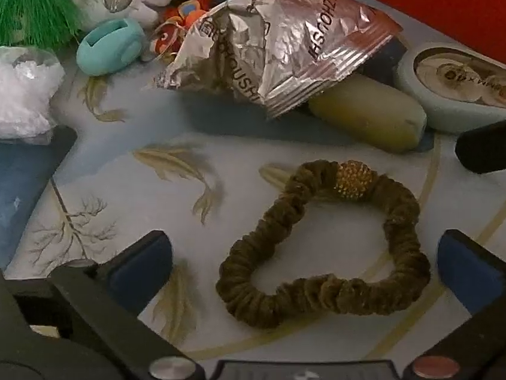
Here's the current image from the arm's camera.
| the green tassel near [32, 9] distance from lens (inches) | 8 |
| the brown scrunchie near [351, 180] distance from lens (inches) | 7 |
